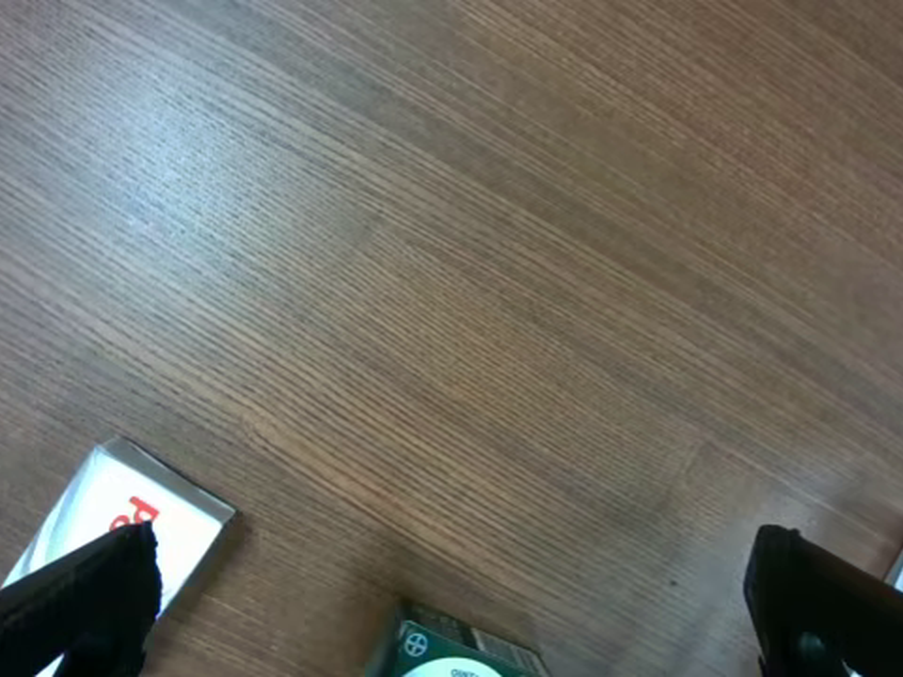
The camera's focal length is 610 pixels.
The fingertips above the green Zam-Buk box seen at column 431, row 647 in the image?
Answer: yes
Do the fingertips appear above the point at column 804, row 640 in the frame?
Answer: yes
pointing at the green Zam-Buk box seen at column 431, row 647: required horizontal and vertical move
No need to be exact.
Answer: left 8 mm and down 119 mm
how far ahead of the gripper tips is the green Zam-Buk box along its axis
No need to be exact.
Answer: ~73 mm
